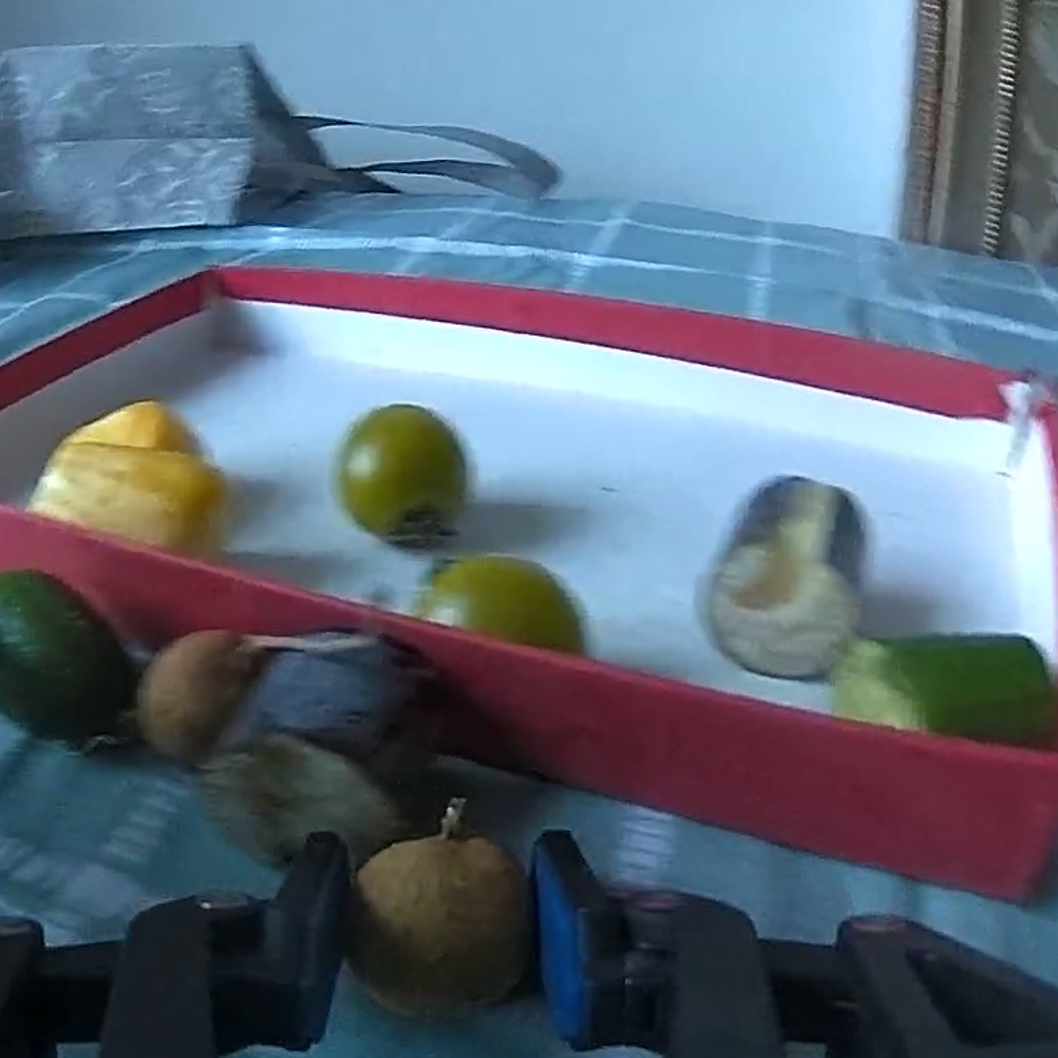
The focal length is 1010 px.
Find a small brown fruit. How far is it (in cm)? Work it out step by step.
Pixel: (192, 690)
Opposite edges: (154, 751), (225, 631)
Apparent span = √((225 − 154)² + (751 − 631)²) = 139 px
Real span ≈ 2.8 cm
Depth = focal length × real span ÷ apparent span = 1010 × 2.8 ÷ 139 = 20.3 cm
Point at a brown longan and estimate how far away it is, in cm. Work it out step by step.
Pixel: (441, 924)
Opposite edges: (359, 980), (524, 872)
Apparent span = √((524 − 359)² + (980 − 872)²) = 197 px
Real span ≈ 2.7 cm
Depth = focal length × real span ÷ apparent span = 1010 × 2.7 ÷ 197 = 13.8 cm
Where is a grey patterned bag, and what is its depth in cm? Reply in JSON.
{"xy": [127, 144], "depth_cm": 56.1}
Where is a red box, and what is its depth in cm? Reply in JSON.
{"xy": [747, 751], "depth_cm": 16.5}
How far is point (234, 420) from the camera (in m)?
0.335
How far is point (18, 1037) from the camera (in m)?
0.074
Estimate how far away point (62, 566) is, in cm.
22.5
